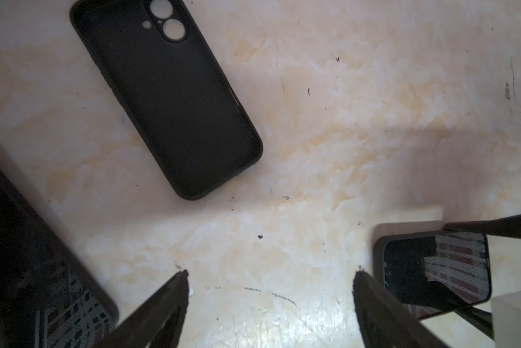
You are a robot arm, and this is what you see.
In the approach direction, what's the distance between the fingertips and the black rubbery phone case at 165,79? 4 in
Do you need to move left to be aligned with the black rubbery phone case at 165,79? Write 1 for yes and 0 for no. 1
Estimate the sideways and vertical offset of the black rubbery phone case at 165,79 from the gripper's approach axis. 3 in to the left / 3 in up
